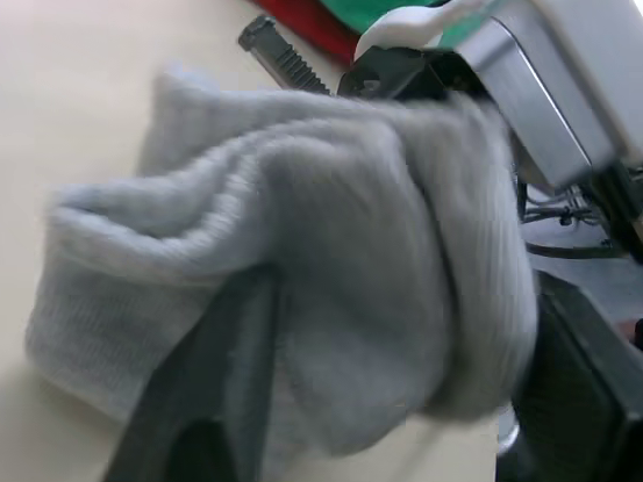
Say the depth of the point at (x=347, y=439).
Approx. 3.3 inches
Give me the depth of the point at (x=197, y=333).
Approx. 2.7 inches
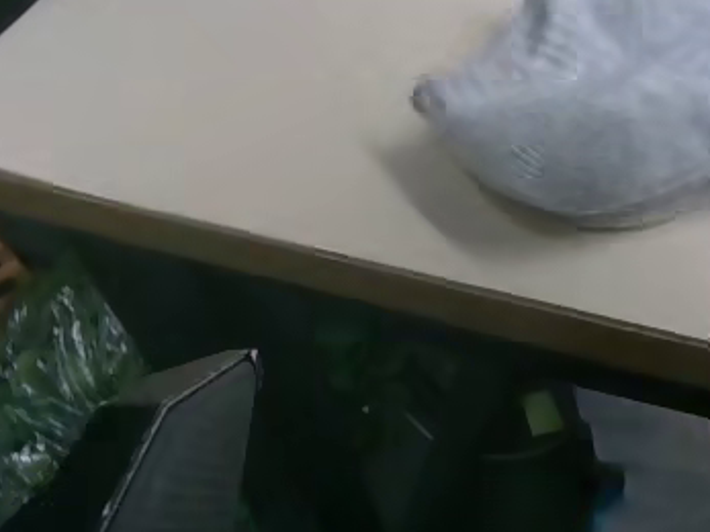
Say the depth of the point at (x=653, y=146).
Approx. 7.3 inches
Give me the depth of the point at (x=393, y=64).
Approx. 9.6 inches
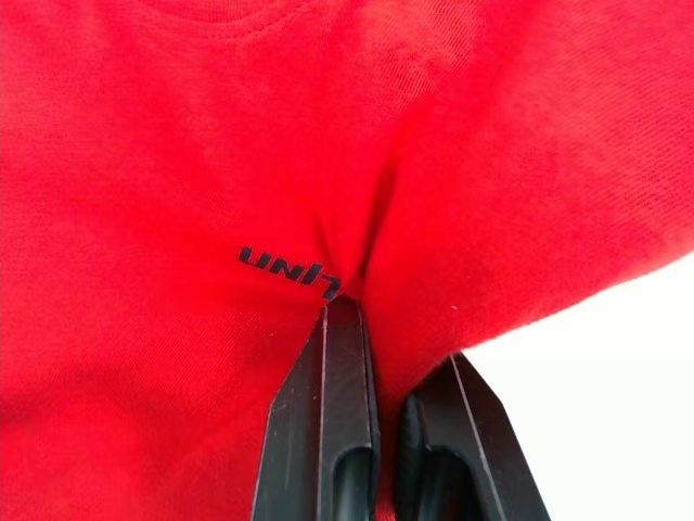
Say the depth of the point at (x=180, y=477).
Approx. 3.6 inches
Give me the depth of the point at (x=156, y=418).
Approx. 3.7 inches
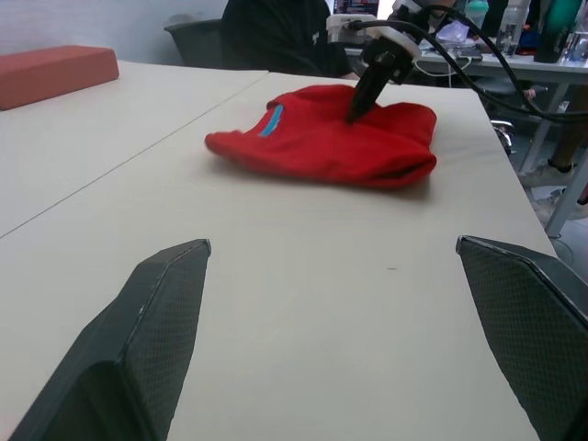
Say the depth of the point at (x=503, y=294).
Approx. 3.1 inches
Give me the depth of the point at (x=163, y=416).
Approx. 2.6 inches
